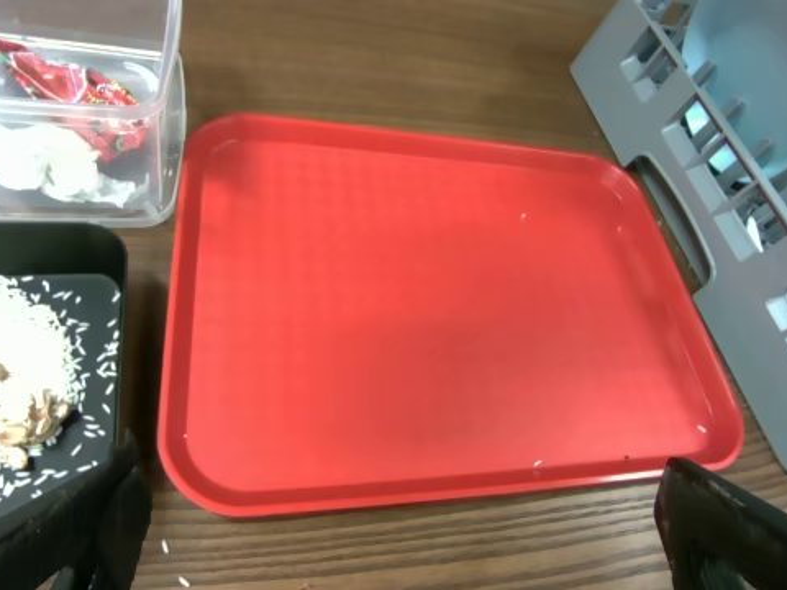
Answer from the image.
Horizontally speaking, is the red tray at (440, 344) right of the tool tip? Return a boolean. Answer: True
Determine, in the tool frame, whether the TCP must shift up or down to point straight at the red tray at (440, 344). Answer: Down
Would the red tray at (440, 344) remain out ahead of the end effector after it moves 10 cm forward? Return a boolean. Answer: True
